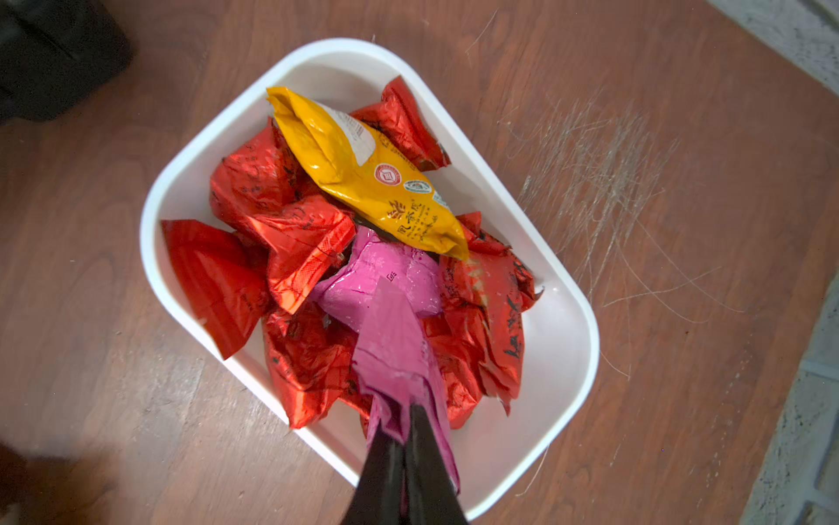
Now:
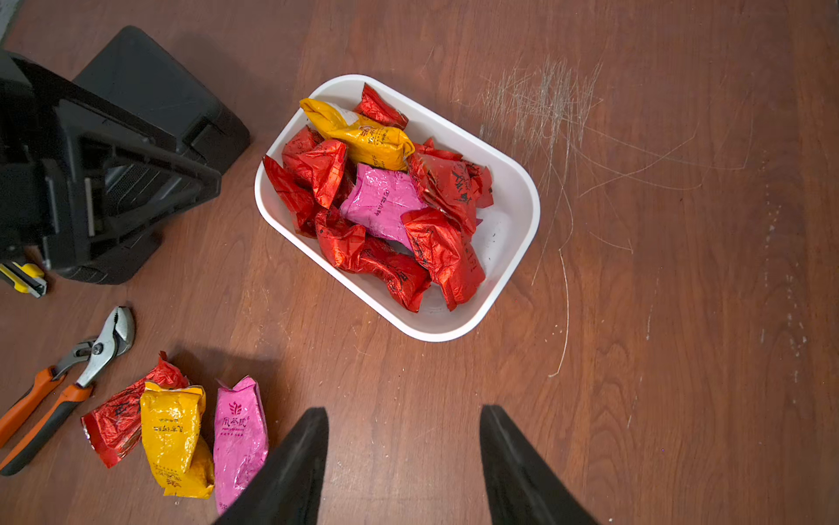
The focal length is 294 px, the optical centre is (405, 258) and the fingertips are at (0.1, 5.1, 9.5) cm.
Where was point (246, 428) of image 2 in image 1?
out of view
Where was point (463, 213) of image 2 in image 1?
[513, 382]
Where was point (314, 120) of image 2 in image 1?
[298, 149]
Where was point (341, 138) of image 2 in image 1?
[347, 204]
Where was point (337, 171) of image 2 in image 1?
[323, 256]
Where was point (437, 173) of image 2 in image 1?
[489, 301]
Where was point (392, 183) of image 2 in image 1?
[404, 266]
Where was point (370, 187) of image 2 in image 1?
[369, 266]
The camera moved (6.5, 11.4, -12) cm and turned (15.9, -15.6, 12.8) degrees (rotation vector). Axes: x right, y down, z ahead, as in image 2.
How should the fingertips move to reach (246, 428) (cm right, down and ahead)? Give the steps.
In image 1: out of view, so can't triangulate
Depth by eye ≈ 26.3 cm
Right of the camera ≈ -14.3 cm
Down from the camera ≈ 14.2 cm
Offset = (right, down, depth) - fingertips = (-14.3, 14.2, 26.3) - (0.1, 5.1, 9.5) = (-14.4, 9.1, 16.8) cm
Between the fingers? no
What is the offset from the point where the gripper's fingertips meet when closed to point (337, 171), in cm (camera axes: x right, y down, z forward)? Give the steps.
In image 1: (323, 256)
Lens distortion: small
Without the rotation = (323, 256) rotated by (-15.9, 15.6, -12.8) degrees = (414, 348)
Shift in y = 348 - 171 = 177 px
Pixels from centre = 348 - 258 = 90 px
Depth = (focal length · move down - pixels from centre · move ahead) / shift = (294 · 11.4 - 90 · (-12)) / 177 = (3351.6 - (-1080)) / 177 = 4431.6 / 177 = 25.0 cm
Right of the camera ≈ -5.8 cm
Down from the camera ≈ -6.9 cm
Offset = (right, down, depth) - fingertips = (-5.8, -6.9, 25.0) - (0.1, 5.1, 9.5) = (-5.9, -12.0, 15.5) cm
Between the fingers? no
